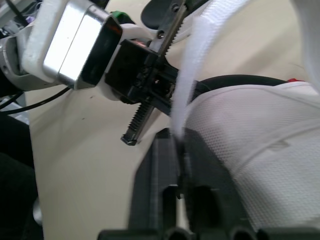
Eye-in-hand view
I need the depth offset of the surface at [170, 23] relative to the white strap at [192, 75], please. Report lengths in centimeters. Answer: 6.7 cm.
The white strap at [192, 75] from the surface at [170, 23], distance in centimeters? Answer: 8.5 cm.
Please compare the surface at [95, 133] and the surface at [58, 93] and say which is nearer to the camera. Answer: The surface at [95, 133].
What's the distance to the surface at [213, 118] from the camera position in centimeters? Answer: 10.1 cm.
Distance of the surface at [72, 63] from the lens in centimeters? Answer: 9.0 cm.
